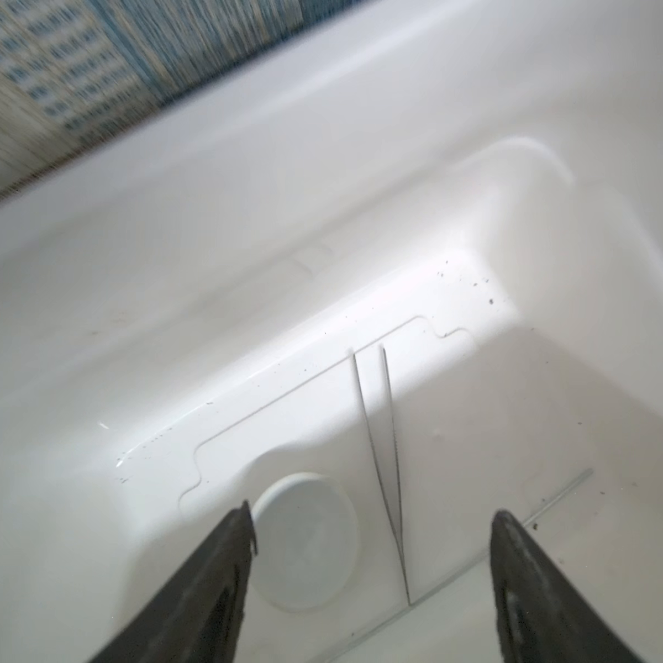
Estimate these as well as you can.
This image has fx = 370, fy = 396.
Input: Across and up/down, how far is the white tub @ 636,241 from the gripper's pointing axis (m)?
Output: 0.099 m right / 0.051 m up
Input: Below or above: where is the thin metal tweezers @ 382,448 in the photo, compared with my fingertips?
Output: above
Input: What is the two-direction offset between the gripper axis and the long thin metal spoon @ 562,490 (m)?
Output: 0.122 m right / 0.105 m down
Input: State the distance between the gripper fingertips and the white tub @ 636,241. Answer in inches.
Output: 5.2 in
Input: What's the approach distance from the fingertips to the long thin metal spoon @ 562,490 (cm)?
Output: 10.0 cm
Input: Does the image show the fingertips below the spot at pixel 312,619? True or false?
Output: false
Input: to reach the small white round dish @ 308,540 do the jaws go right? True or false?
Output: false
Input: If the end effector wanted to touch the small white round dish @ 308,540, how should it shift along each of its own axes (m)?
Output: 0.037 m left / 0.125 m down / 0.085 m forward
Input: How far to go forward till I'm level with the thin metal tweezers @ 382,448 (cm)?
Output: 11.5 cm
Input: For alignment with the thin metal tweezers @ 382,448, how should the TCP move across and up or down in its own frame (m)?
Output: 0.009 m right / 0.086 m down
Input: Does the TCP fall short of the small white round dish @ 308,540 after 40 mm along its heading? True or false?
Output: true
